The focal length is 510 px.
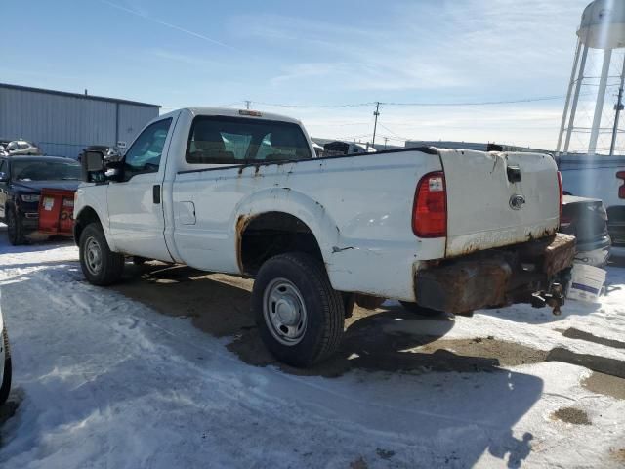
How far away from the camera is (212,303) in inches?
221

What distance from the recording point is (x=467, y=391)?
3479mm

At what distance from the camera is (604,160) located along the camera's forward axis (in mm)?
11812

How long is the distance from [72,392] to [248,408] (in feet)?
4.03

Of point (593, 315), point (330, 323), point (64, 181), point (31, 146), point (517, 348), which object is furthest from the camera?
point (31, 146)

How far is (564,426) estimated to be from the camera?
9.84 ft

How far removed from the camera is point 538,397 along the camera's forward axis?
3.38m

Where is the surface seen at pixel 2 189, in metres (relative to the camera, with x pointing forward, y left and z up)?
(10.52, 6.42, 0.94)

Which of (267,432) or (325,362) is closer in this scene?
(267,432)

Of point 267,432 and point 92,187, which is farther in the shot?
point 92,187

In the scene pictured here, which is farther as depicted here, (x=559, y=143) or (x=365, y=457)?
(x=559, y=143)

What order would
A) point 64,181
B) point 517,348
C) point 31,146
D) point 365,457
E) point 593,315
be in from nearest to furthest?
point 365,457 → point 517,348 → point 593,315 → point 64,181 → point 31,146

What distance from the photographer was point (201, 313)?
17.2 feet

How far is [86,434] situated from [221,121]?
3.31m

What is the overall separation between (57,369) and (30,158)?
8329 millimetres

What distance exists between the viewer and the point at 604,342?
14.9ft

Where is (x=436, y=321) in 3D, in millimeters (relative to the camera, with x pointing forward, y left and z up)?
(5023, -1222, -864)

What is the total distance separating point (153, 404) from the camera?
3.26 m

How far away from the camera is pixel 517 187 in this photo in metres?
3.59

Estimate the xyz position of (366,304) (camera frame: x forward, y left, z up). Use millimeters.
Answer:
(3975, -424, -546)

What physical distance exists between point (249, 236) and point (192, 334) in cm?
107

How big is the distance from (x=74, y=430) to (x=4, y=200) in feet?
29.3

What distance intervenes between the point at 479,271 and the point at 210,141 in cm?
314
